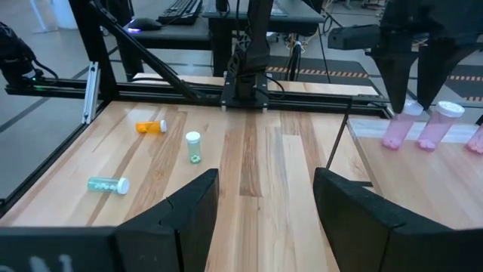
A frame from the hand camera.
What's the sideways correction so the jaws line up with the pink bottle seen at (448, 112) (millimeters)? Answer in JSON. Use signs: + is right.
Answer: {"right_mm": 224}
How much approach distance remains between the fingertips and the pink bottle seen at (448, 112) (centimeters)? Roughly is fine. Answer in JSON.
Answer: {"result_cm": 17}
